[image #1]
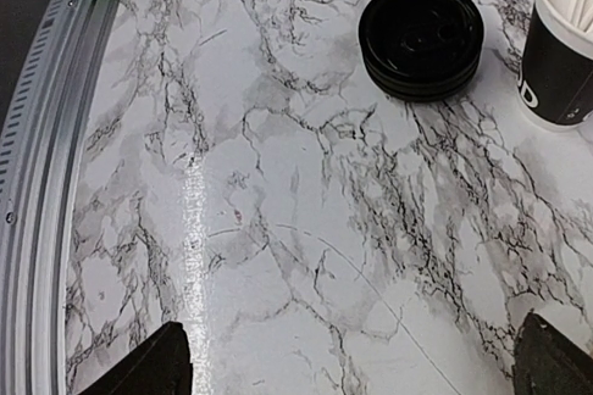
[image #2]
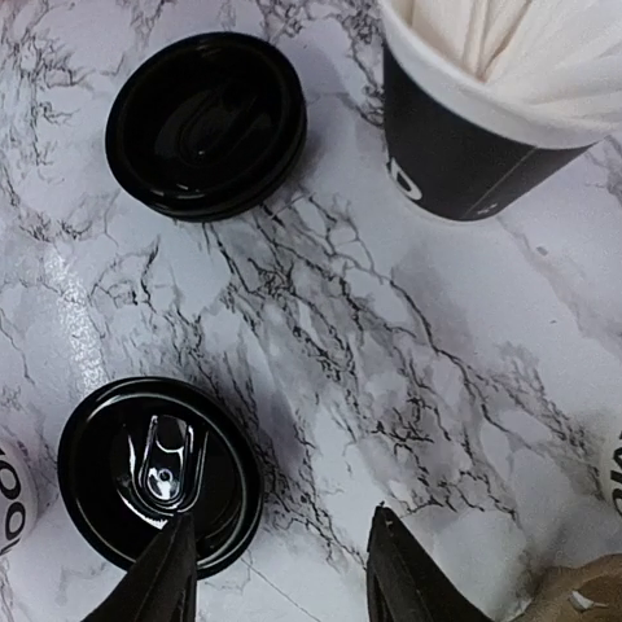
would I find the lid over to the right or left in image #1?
right
